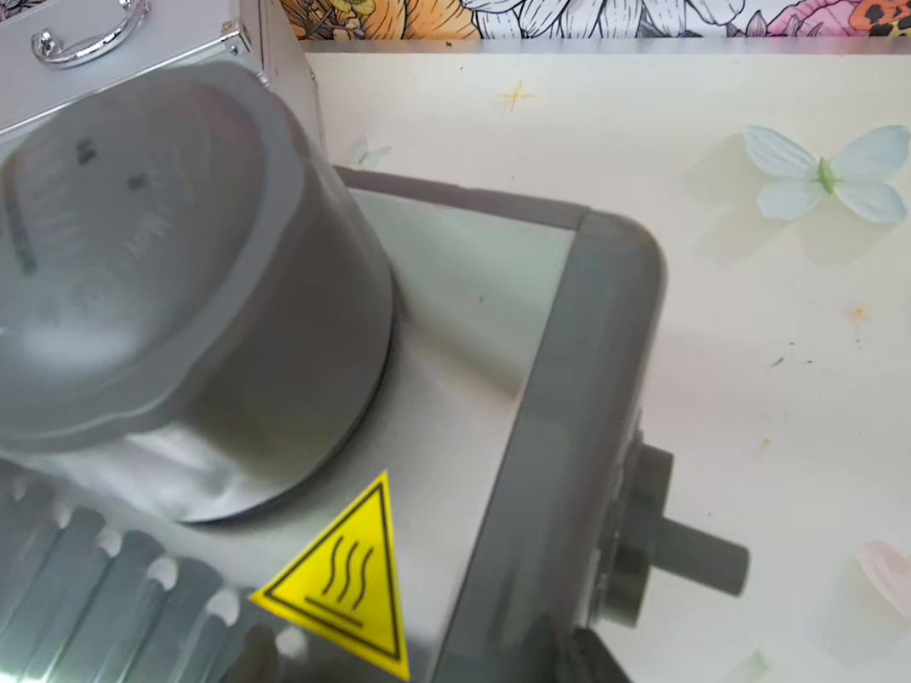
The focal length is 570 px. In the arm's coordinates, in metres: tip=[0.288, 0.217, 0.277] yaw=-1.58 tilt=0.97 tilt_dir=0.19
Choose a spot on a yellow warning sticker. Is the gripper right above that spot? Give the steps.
Yellow warning sticker: at (352, 580)
Spot straight below the gripper: (427, 655)
Error right in the picture ≈ -0.014 m
Error up in the picture ≈ 0.011 m
Picture right, in the arm's axes = (cos(yaw), sin(yaw)) = (cos(-1.58), sin(-1.58)) = (-0.009, -1.000)
Picture up, in the arm's axes = (-sin(yaw), cos(yaw)) = (1.000, -0.009)
Move = error right * picture right + error up * picture up = -0.014 * (-0.009, -1.000) + 0.011 * (1.000, -0.009) = (0.011, 0.014) m
Target = tip + move = (0.288, 0.217) + (0.011, 0.014) = (0.299, 0.231) m
Length of the move = sqrt(0.011^2 + 0.014^2) = 0.018 m
Lined up (within 0.02 m)? 0.018 < 0.02, so yes
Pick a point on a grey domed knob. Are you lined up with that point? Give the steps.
Grey domed knob: at (149, 272)
Spot straight below the gripper: (427, 655)
Error right in the picture ≈ -0.030 m
Error up in the picture ≈ 0.047 m
Picture right, in the arm's axes = (cos(yaw), sin(yaw)) = (cos(-1.58), sin(-1.58)) = (-0.009, -1.000)
Picture up, in the arm's axes = (-sin(yaw), cos(yaw)) = (1.000, -0.009)
Move = error right * picture right + error up * picture up = -0.030 * (-0.009, -1.000) + 0.047 * (1.000, -0.009) = (0.047, 0.030) m
Target = tip + move = (0.288, 0.217) + (0.047, 0.030) = (0.335, 0.247) m
Length of the move = sqrt(0.047^2 + 0.030^2) = 0.056 m
Lined up (within 0.02 m)? 0.056 >= 0.02, so no
